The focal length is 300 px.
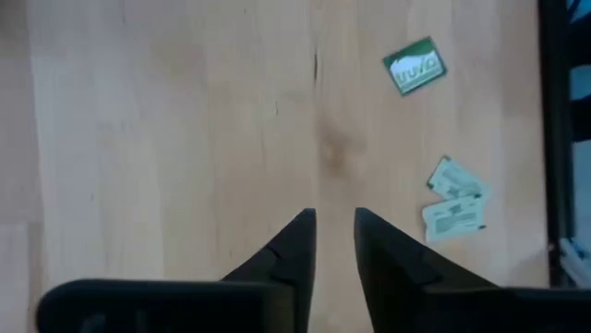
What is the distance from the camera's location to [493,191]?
29.3 centimetres

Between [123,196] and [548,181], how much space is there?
1.330 ft

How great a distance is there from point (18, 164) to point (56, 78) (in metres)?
0.077

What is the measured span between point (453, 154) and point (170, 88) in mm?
268

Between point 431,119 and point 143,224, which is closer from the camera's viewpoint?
point 143,224

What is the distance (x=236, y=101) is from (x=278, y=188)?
8.5 cm

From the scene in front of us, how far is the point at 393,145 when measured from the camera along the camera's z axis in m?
0.281

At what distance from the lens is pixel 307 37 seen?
0.270 m

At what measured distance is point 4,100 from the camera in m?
0.242

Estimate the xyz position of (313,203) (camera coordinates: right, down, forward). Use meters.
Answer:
(0.014, 0.030, 0.272)

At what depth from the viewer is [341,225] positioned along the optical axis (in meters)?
0.276

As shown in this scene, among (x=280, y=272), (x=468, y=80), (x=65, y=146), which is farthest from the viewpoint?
(x=468, y=80)

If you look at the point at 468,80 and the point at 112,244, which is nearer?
the point at 112,244

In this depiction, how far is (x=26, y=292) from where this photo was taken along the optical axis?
0.803 feet

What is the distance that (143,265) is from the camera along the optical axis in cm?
25.6

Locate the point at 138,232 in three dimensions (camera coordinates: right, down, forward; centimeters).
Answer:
(-13.7, 5.4, 25.5)

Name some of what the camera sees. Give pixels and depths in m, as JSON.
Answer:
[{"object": "packets", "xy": [452, 217], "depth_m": 0.288}]

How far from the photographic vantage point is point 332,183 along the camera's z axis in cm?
27.4
